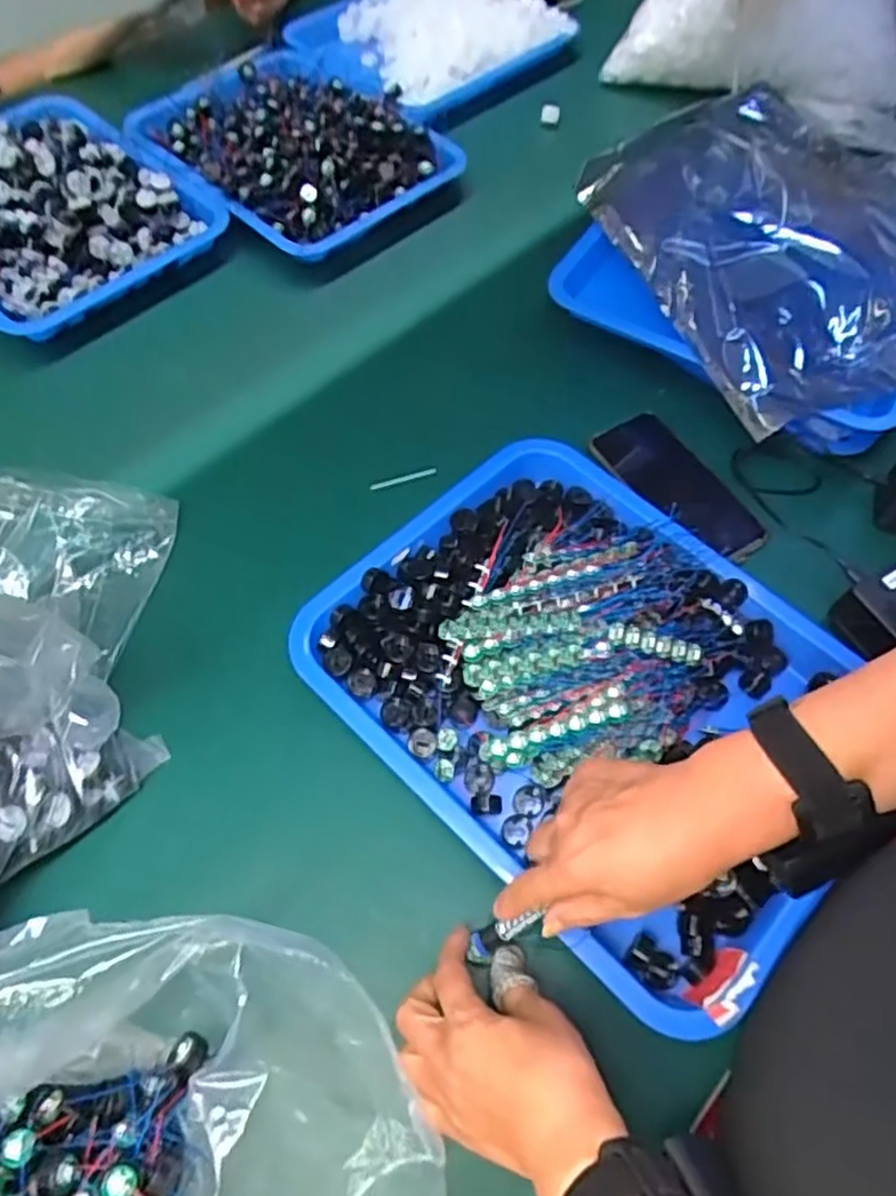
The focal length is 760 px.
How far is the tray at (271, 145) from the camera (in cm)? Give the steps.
Edge pixels: (127, 118), (463, 171)
True span ~ 34.9 cm
Span in pixels = sqrt((463 - 127)**2 + (171 - 118)**2) = 340 px
Depth = focal length * true span / span in pixels = 760 * 34.9 / 340 = 78.0 cm
